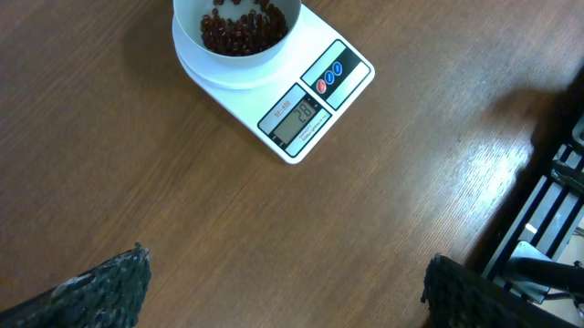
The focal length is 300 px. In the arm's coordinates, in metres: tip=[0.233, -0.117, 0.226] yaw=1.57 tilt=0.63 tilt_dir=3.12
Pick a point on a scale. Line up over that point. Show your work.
Scale: at (301, 108)
Going straight down, the gripper lands at: (288, 232)
Offset right in the image ≈ 0.013 m
Offset up in the image ≈ 0.136 m
Image right, in the arm's axes = (cos(yaw), sin(yaw)) = (cos(1.57), sin(1.57)) = (0.001, 1.000)
Image up, in the arm's axes = (-sin(yaw), cos(yaw)) = (-1.000, 0.001)
Move = offset right × image right + offset up × image up = 0.013 × (0.001, 1.000) + 0.136 × (-1.000, 0.001) = (-0.136, 0.013) m
Target = tip + move = (0.233, -0.117) + (-0.136, 0.013) = (0.097, -0.104) m
Length of the move = √((-0.136)² + 0.013²) = 0.137 m
Lined up before moving (within 0.02 m)? 0.137 ≥ 0.02, so no
